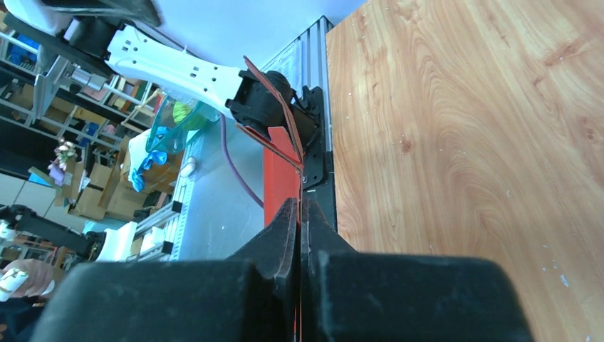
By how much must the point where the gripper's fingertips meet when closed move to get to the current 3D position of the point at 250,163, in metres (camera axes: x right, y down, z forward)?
(-0.096, -0.030, 0.492)

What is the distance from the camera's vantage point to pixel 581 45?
0.922ft

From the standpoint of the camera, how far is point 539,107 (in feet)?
0.940

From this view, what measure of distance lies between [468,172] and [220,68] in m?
0.335

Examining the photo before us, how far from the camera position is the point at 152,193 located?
3.473 m

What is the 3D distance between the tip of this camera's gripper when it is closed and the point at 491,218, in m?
0.227

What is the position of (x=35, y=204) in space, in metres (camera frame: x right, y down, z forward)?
(-3.026, 0.400, 3.471)

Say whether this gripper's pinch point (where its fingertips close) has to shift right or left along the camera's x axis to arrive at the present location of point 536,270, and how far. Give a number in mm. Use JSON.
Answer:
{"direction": "right", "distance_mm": 196}

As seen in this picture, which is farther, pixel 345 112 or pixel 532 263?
pixel 345 112

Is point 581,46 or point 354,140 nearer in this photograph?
point 581,46

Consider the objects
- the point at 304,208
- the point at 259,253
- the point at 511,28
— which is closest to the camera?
the point at 259,253

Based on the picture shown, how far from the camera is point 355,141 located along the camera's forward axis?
17.62 inches

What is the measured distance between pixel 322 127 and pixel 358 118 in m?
0.068

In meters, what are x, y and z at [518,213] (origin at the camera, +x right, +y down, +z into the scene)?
(0.193, 0.039, 0.266)

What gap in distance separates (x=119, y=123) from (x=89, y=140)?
44.3cm

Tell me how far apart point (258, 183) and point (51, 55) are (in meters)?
0.427

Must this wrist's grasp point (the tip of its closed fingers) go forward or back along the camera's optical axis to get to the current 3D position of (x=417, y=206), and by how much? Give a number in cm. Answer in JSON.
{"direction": "forward", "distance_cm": 18.8}

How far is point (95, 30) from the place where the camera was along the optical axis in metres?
0.414

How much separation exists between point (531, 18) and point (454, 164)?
17.8 cm

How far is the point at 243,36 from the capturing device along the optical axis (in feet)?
2.342

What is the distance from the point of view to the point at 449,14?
16.16 inches

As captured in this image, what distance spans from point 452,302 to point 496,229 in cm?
29.5

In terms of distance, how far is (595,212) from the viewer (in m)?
0.231

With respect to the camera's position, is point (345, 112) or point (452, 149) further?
point (345, 112)

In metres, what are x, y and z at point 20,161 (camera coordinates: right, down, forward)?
(-3.183, -0.090, 3.458)

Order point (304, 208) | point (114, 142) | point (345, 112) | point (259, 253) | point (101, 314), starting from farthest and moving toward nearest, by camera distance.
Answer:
point (114, 142) → point (345, 112) → point (304, 208) → point (259, 253) → point (101, 314)

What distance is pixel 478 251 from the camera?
27.7 centimetres
